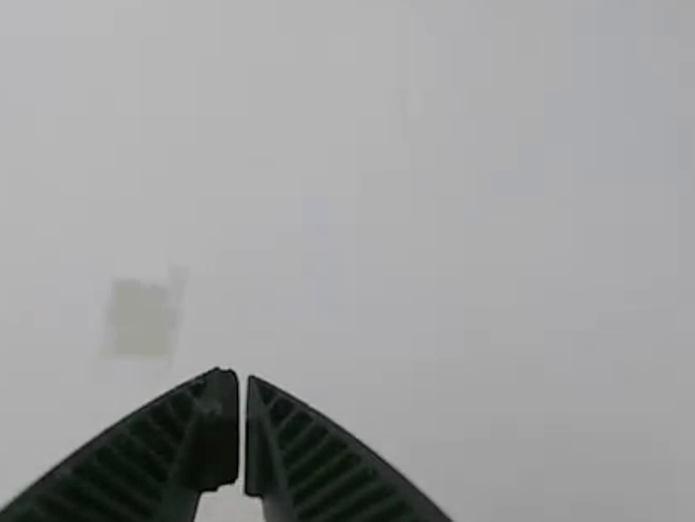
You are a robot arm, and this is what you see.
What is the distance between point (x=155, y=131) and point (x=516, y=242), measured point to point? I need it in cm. About 24.1cm, straight-line.
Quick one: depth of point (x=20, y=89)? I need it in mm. Roughly 429mm from the viewpoint.
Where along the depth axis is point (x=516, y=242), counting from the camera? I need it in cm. About 50.3cm.
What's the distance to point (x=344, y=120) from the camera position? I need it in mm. Maybe 473mm.
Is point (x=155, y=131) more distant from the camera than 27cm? Yes.
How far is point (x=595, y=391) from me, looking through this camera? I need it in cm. About 52.3cm from the camera.
